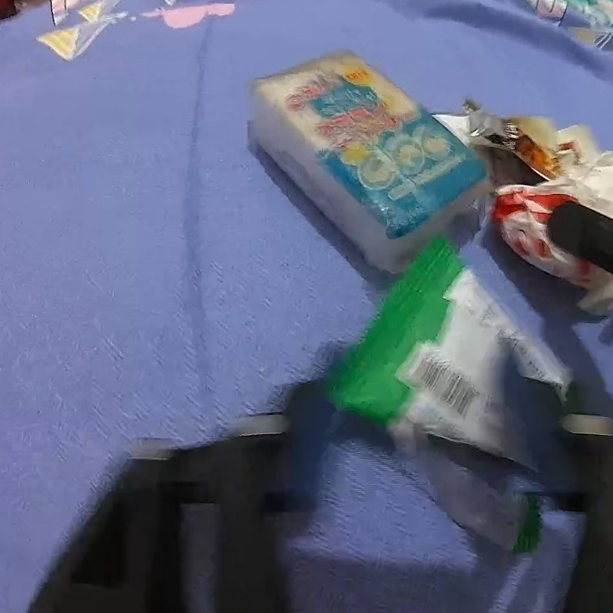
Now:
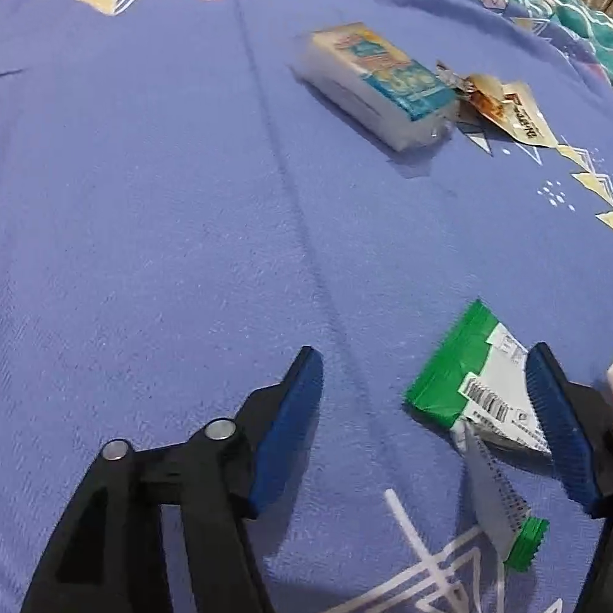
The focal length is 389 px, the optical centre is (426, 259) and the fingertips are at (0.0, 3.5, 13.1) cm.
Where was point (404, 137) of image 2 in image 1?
[388, 254]
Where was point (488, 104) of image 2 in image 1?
[541, 156]
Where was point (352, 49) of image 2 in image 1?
[315, 103]
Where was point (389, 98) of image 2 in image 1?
[357, 197]
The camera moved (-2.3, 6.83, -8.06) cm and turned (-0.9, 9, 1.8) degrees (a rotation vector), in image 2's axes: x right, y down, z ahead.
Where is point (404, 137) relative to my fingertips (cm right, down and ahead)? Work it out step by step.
Match in image 1: (388, 254)
Lens distortion: small
With the camera's turn undone = (388, 254) rotated by (0.9, -9, -1.8) degrees = (325, 250)
Disparity in y = 250 − 137 = 113 px
Pixels from centre = 250 − 259 = -9 px
Depth = (focal length × move down − pixels from centre × move ahead) / disparity = (389 × 6.83 − (-9) × (-8.06)) / 113 = (2656.87 − 72.54) / 113 = 2584.33 / 113 = 22.9 cm
Right of the camera ≈ -1.3 cm
Down from the camera ≈ -7.5 cm
Offset = (right, down, depth) − fingertips = (-1.3, -7.5, 22.9) − (0.0, 3.5, 13.1) = (-1.3, -11.0, 9.8) cm
Between the fingers? no
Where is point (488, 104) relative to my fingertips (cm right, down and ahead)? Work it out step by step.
Match in image 1: (541, 156)
Lens distortion: too large to triangulate
Depth ≈ 29.2 cm
Right of the camera ≈ 5.0 cm
Down from the camera ≈ -12.4 cm
Offset = (right, down, depth) − fingertips = (5.0, -12.4, 29.2) − (0.0, 3.5, 13.1) = (5.0, -15.9, 16.1) cm
Between the fingers? no
